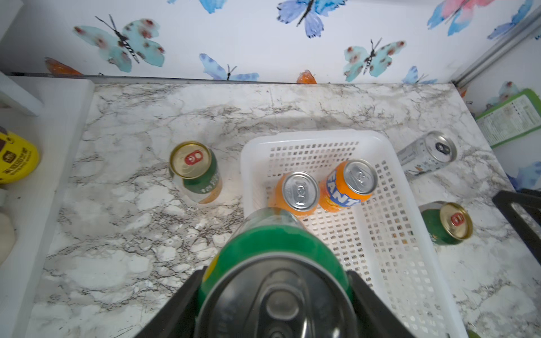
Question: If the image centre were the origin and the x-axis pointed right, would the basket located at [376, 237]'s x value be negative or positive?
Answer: Positive

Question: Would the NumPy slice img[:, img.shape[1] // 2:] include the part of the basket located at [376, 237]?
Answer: Yes

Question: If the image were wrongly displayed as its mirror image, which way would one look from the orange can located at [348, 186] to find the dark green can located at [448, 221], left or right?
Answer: Left

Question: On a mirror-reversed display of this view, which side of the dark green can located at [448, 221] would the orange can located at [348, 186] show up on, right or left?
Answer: Right

